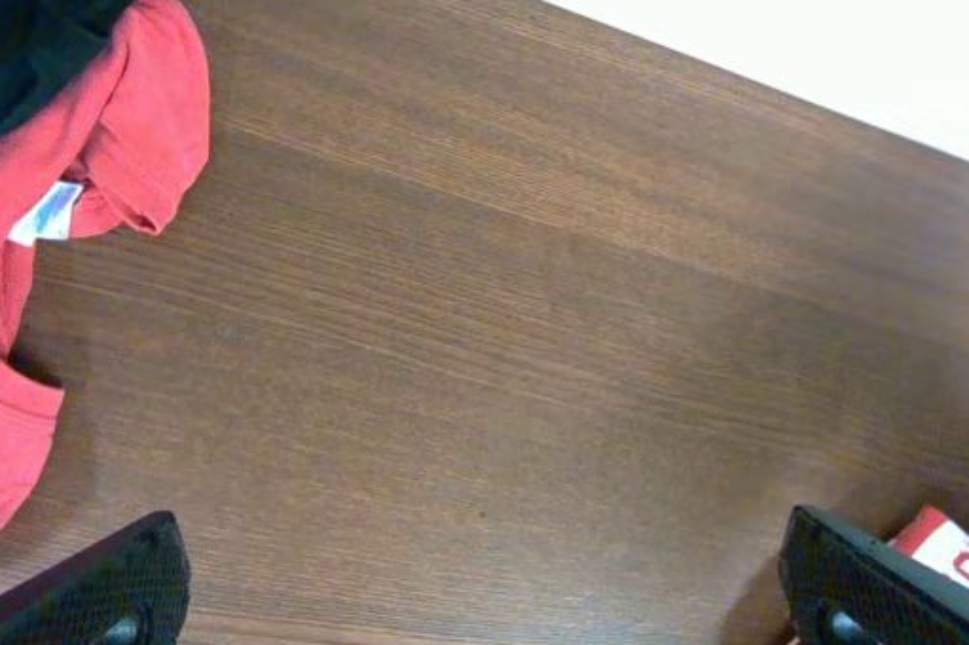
Is the tool tip left of the small white label at <42, 222>?
(A) Yes (B) No
B

What is the two-direction offset between the gripper axis and the orange-red cloth at <114, 137>?
(A) 0.181 metres to the right, then 0.024 metres up (B) 0.181 metres to the right, then 0.024 metres down (C) 0.181 metres to the left, then 0.024 metres down (D) 0.181 metres to the left, then 0.024 metres up
D

Is the orange-red cloth at <114, 137> still farther away than 0.1 metres along the line the tool tip is pointing?
(A) No (B) Yes
B

Going 0.11 metres along the direction the fingers point: short of the small white label at <42, 222> still?
(A) No (B) Yes
B

